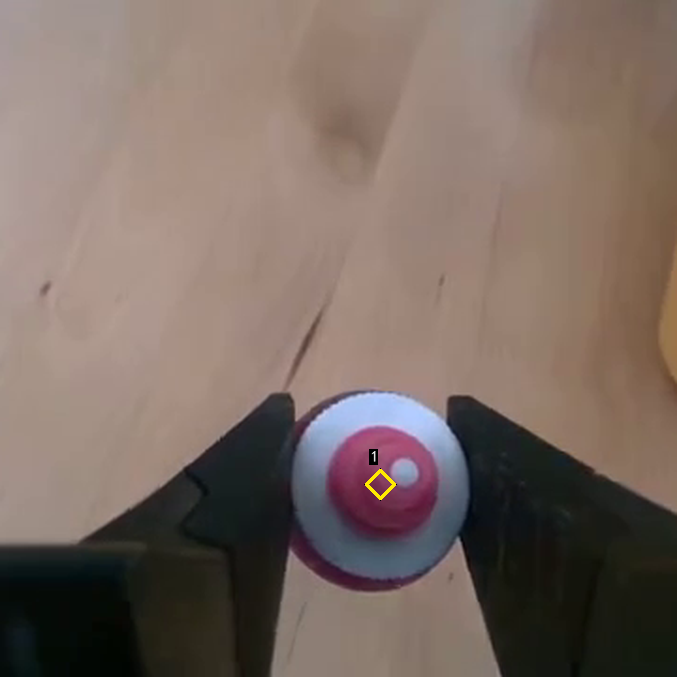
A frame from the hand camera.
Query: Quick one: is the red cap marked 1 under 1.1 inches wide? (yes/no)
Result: Yes
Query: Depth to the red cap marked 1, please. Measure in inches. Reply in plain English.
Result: The z-distance from the camera to the red cap marked 1 is 3 inches.
